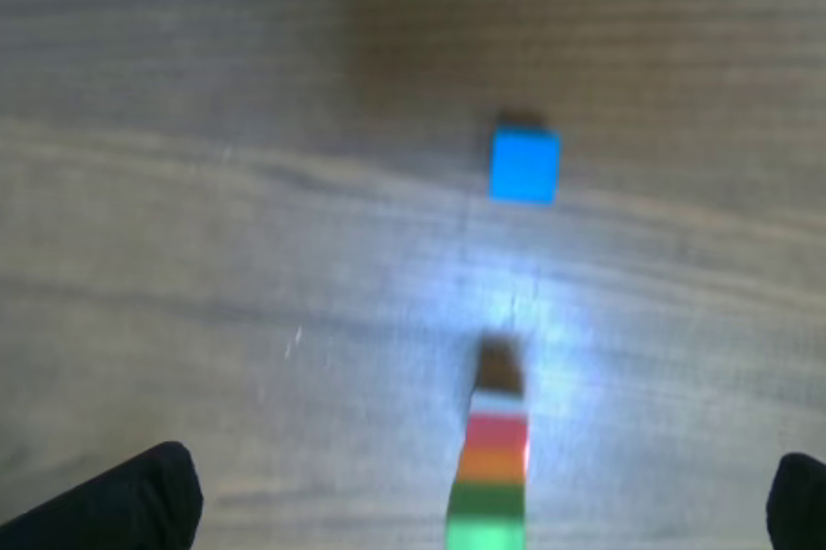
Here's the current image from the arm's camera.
Input: Find the true width of the blue cube at column 521, row 164. Answer in a sentence.
Output: The blue cube at column 521, row 164 is approximately 2.8 centimeters in width.
